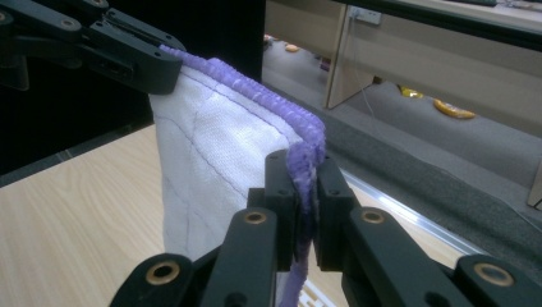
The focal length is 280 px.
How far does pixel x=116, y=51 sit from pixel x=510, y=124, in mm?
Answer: 1600 millimeters.
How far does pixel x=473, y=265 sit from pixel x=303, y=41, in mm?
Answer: 1874 millimeters.
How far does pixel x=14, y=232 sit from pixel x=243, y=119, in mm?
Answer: 475 millimeters.
